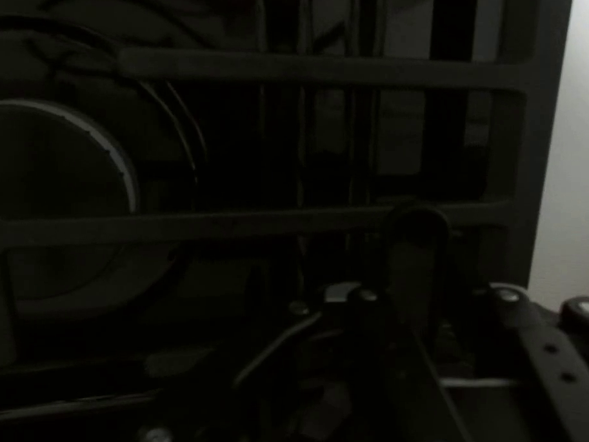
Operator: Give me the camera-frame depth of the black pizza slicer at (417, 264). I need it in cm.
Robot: around 15.8 centimeters
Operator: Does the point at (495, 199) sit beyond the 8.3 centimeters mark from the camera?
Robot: yes
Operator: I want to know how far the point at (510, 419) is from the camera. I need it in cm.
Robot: around 8.4 centimeters
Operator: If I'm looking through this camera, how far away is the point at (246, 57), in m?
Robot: around 0.149 meters
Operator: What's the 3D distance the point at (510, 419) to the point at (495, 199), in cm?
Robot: around 11.4 centimeters
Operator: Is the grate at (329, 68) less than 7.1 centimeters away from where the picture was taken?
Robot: no
